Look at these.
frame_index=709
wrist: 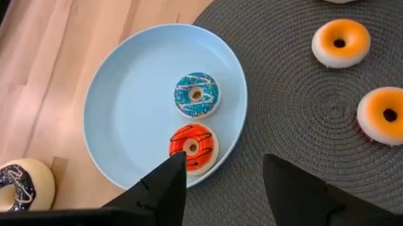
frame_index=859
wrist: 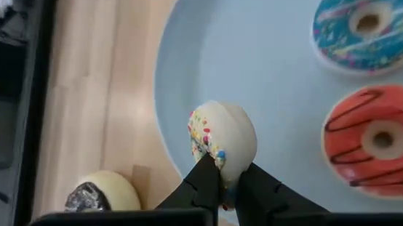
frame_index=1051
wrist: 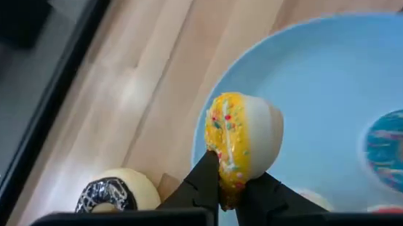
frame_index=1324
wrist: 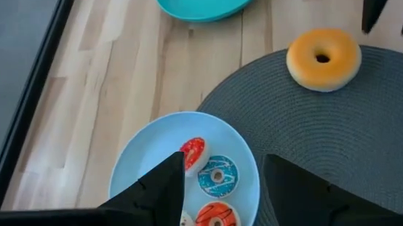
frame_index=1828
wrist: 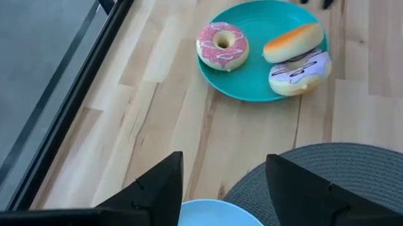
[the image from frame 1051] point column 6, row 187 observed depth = 28.3 centimeters
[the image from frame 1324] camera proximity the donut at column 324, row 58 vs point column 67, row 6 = the donut at column 324, row 58
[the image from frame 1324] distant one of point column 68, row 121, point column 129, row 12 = point column 129, row 12
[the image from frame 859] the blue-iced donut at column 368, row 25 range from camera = 10.6 centimeters
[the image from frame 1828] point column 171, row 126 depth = 36.2 centimeters
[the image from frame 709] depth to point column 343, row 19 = 22.2 centimeters
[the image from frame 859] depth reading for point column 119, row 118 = 22.6 centimeters
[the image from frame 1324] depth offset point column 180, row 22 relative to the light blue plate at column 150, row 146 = 8.3 centimeters
